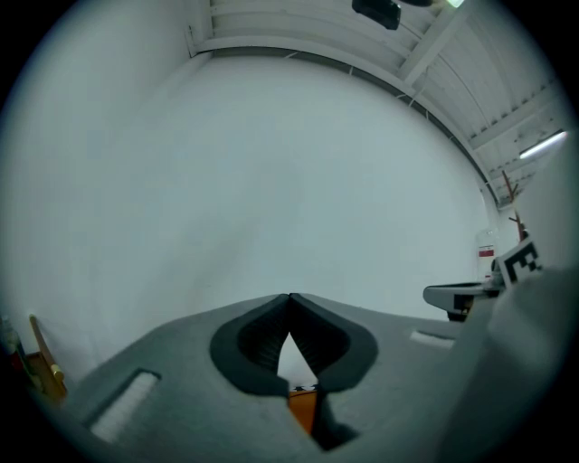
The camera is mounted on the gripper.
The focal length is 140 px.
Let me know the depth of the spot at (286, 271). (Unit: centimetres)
40.9 centimetres
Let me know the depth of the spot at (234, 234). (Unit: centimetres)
40.5 centimetres
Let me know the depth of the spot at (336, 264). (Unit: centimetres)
43.8 centimetres
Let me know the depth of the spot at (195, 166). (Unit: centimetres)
42.3 centimetres
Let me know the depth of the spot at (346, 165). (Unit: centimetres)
52.2 centimetres
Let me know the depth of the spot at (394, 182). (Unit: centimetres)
55.4 centimetres
